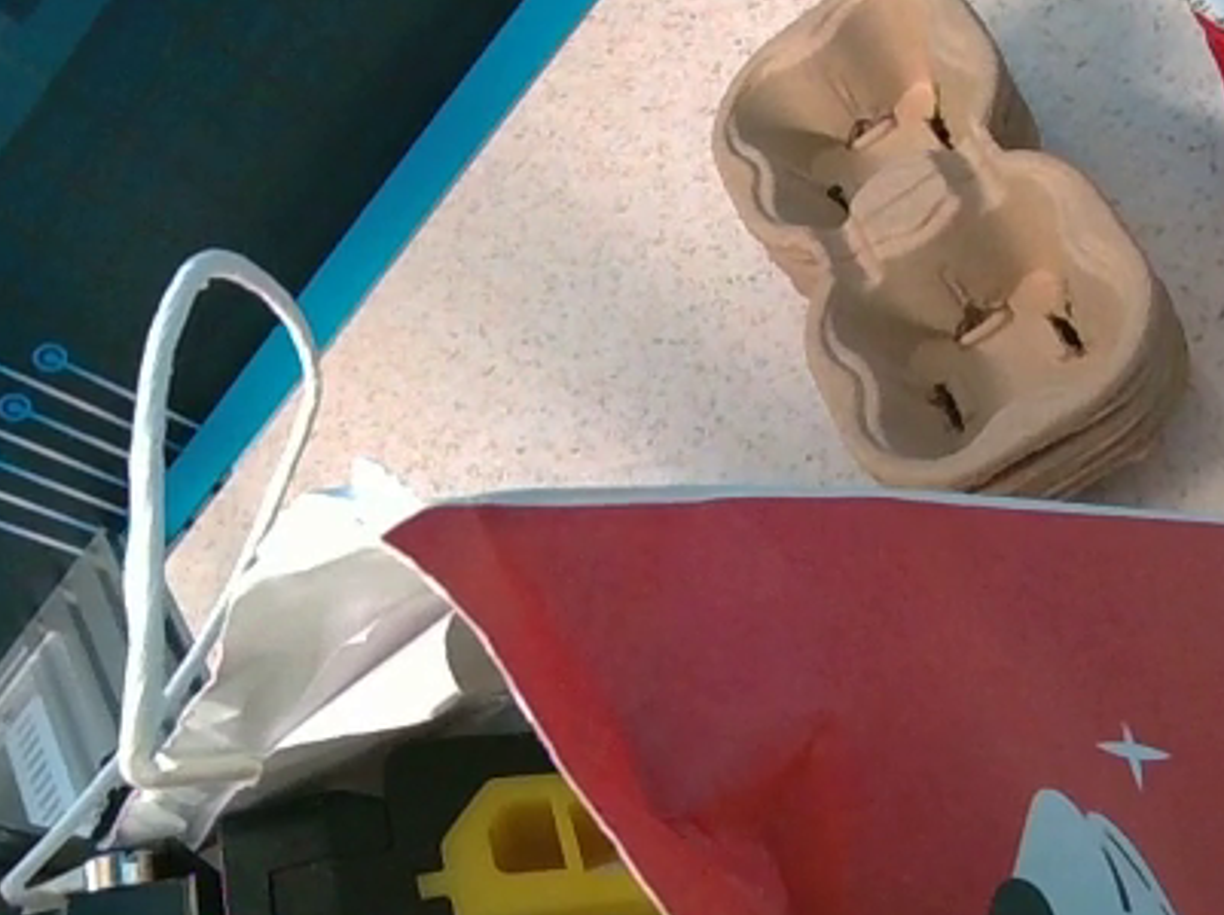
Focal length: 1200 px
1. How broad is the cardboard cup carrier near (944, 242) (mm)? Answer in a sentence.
From the image, the width of the cardboard cup carrier near (944, 242) is estimated at 101 mm.
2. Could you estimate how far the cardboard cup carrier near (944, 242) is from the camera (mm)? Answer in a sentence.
The distance between the lens and the cardboard cup carrier near (944, 242) is 394 mm.
